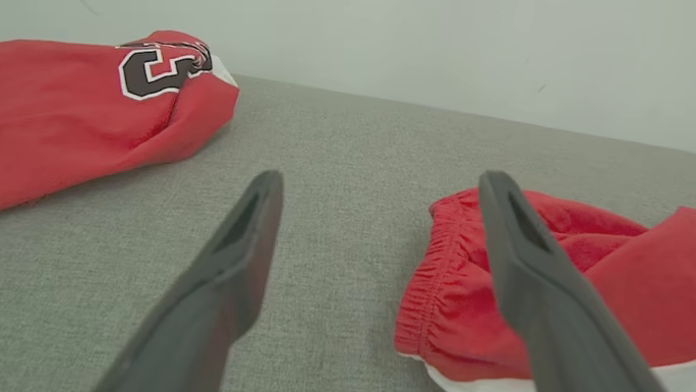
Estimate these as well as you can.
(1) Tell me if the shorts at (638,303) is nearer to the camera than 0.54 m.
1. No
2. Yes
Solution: 2
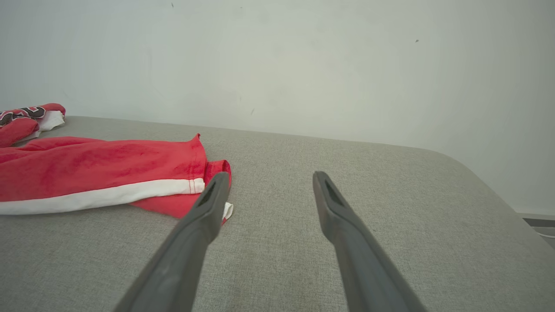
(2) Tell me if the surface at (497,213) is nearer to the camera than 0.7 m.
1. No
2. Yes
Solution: 2
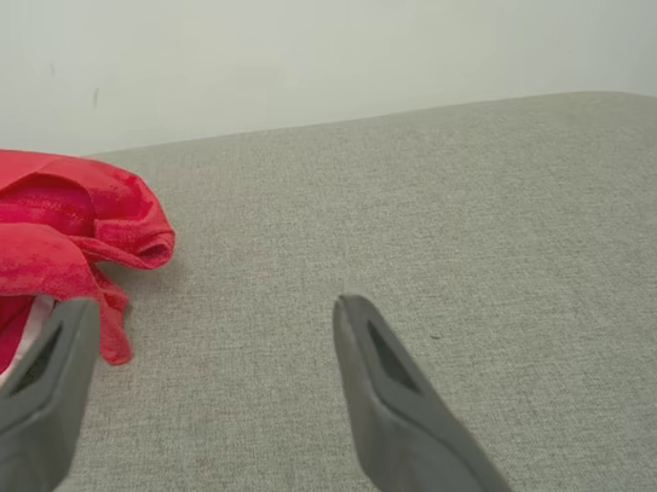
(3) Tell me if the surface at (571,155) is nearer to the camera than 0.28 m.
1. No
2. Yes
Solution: 1
